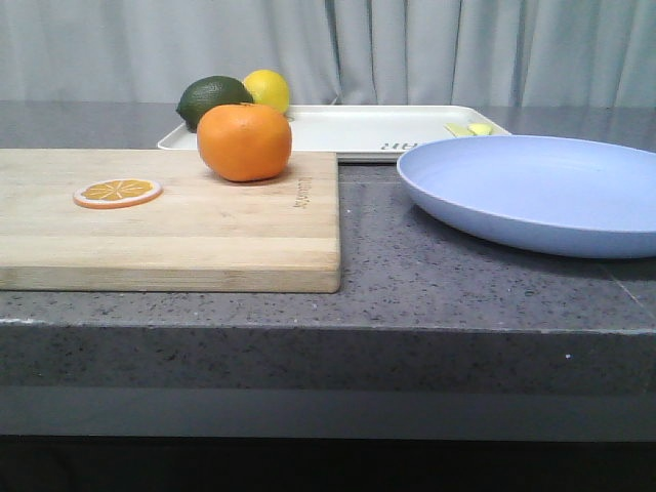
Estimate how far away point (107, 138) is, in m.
0.863
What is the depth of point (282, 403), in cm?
28.8
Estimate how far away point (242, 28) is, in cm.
78.7
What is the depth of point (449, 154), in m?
0.457
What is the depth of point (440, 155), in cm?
45.1
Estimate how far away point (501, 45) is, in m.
0.815
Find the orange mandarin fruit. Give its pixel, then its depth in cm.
(235, 141), 36.7 cm
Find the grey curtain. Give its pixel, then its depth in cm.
(325, 52), 79.4 cm
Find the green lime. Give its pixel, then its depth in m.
(204, 93), 0.588 m
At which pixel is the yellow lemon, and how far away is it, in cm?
(265, 87), 64.4 cm
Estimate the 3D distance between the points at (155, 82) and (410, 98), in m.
0.424
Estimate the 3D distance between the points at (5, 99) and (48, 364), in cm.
78.0
